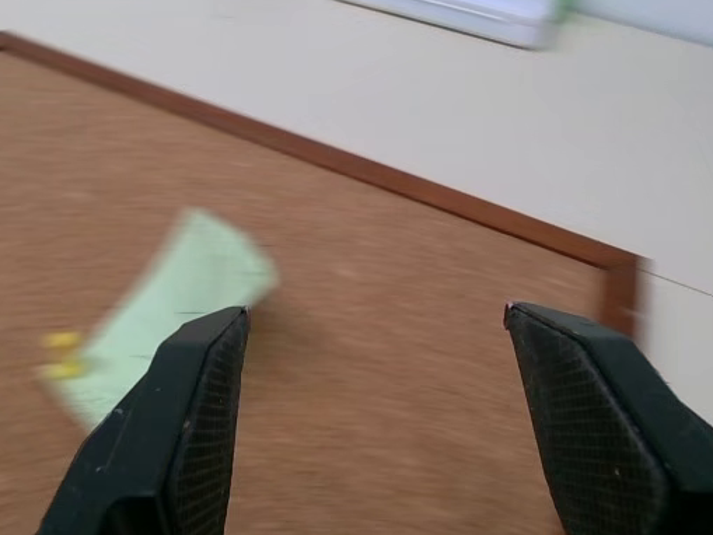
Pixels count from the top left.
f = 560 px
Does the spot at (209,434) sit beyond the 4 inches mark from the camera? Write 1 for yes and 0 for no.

0

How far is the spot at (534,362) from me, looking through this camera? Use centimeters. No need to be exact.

9 centimeters

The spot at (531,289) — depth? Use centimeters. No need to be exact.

23 centimeters

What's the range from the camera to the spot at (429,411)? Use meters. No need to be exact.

0.17 meters

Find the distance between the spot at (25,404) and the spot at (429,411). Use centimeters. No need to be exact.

12 centimeters

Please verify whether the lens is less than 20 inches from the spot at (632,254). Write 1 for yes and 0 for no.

1

